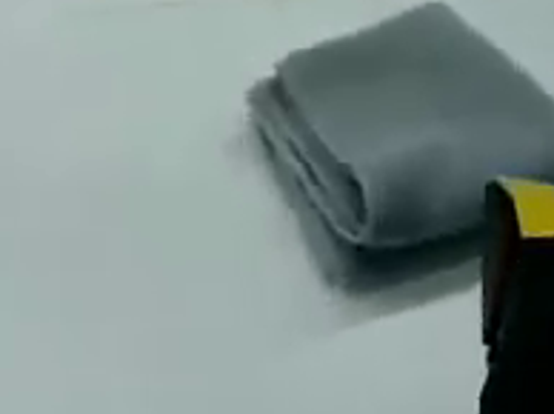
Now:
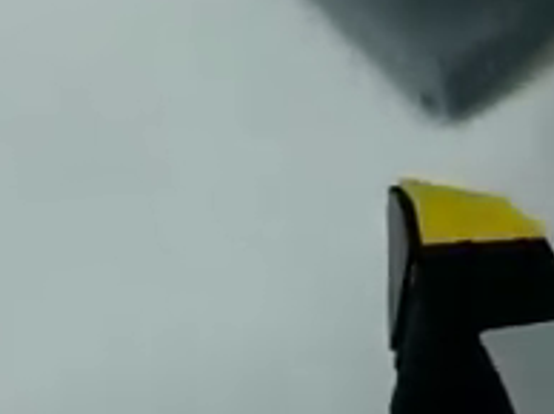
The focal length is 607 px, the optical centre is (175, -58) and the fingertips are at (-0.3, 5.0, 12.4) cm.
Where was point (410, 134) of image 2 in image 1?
[339, 324]
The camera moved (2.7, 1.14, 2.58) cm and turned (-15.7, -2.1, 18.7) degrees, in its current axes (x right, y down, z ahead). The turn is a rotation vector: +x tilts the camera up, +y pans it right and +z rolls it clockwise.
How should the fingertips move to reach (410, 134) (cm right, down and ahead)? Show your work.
In image 1: (339, 324)
Lens distortion: too large to triangulate
Estimated depth: about 22.2 cm
Right of the camera: about 9.4 cm
Down from the camera: about 7.7 cm
From the fingertips = (right, down, depth) - fingertips = (9.4, 7.7, 22.2) - (-0.3, 5.0, 12.4) = (9.7, 2.7, 9.8) cm
Would closing now pinch that exact spot? no
